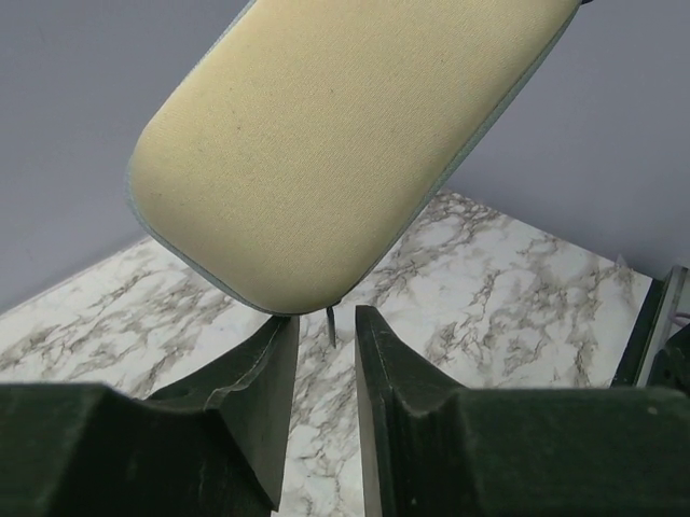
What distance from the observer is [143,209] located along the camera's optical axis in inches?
4.06

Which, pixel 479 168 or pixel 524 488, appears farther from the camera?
pixel 479 168

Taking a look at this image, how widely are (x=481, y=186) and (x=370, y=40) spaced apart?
0.794 meters

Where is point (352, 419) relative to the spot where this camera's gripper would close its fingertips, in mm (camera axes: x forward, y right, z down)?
(353, 11, 167)

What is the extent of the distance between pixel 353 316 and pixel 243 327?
158 millimetres

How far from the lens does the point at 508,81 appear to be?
0.119 metres

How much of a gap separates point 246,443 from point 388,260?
640 millimetres

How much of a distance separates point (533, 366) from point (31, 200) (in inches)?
28.28

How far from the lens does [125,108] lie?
2.022 feet

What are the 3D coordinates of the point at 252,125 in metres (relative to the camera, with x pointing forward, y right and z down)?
(0.100, -0.022, -0.033)

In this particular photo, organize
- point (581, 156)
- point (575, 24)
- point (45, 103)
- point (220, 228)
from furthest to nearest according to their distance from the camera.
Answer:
point (581, 156)
point (575, 24)
point (45, 103)
point (220, 228)

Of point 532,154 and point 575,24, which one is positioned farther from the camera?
point 532,154

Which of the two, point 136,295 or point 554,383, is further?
point 136,295

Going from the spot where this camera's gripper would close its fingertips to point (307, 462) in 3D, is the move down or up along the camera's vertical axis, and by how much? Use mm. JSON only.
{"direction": "down", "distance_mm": 201}

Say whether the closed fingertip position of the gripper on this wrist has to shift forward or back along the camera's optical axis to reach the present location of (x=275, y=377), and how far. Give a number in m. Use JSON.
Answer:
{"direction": "back", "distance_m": 0.049}

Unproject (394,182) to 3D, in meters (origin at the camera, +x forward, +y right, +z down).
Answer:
(0.108, 0.012, -0.021)

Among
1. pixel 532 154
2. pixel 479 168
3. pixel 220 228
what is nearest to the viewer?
pixel 220 228

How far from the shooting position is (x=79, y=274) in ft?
2.165

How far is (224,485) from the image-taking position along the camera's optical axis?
6.5 centimetres

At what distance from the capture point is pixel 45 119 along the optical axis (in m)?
0.543

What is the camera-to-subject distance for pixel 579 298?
65.5 cm

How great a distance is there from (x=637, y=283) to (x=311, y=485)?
1.969ft

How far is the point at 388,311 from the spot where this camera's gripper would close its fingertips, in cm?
47.9

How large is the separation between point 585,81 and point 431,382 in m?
0.728

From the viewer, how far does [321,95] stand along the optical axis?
0.339 ft

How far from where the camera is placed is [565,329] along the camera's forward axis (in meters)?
0.611

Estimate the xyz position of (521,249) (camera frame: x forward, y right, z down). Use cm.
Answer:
(73.6, 30.3, -2.5)
